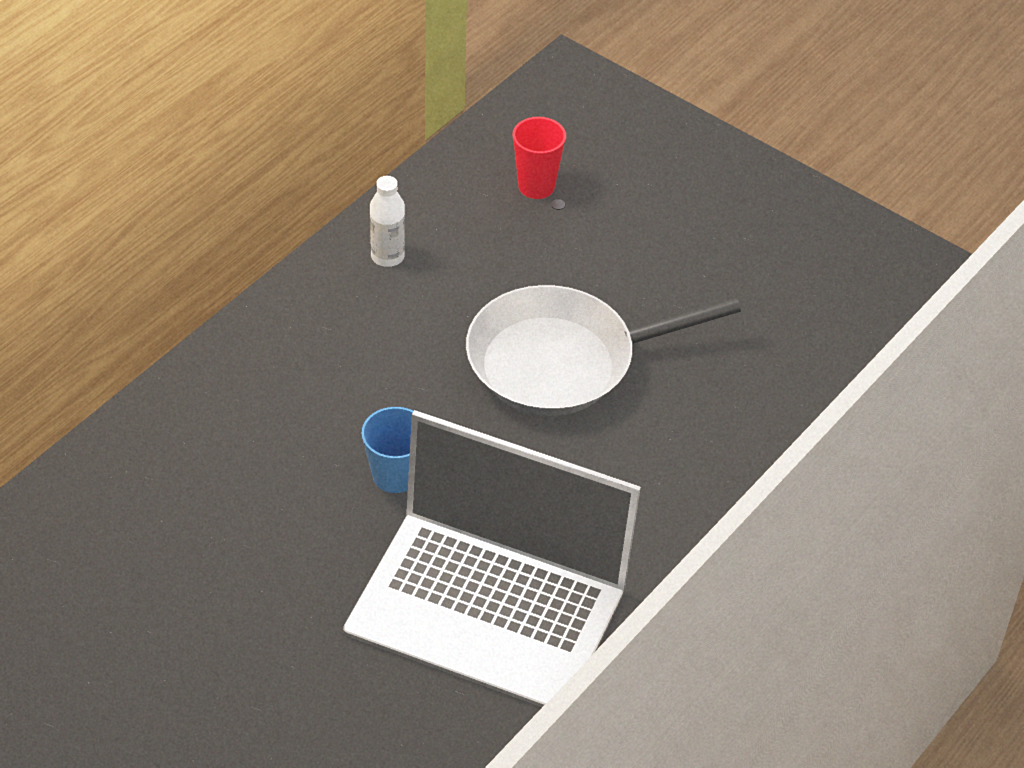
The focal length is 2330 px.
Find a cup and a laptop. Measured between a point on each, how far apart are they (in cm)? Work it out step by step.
Cup: pixel (389, 447), depth ≈ 325.8 cm
Laptop: pixel (499, 563), depth ≈ 314.3 cm
Difference in the image plane ≈ 21.7 cm
Depth difference = 325.8 - 314.3 = 11.5 cm
Distance = √(difference in the image plane² + depth difference²) = √(21.7² + 11.5²) = 24.6 cm
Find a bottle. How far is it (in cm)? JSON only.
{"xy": [387, 224], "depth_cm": 345.6}
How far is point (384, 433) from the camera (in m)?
3.238
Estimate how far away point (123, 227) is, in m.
3.694
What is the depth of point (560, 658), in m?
3.044
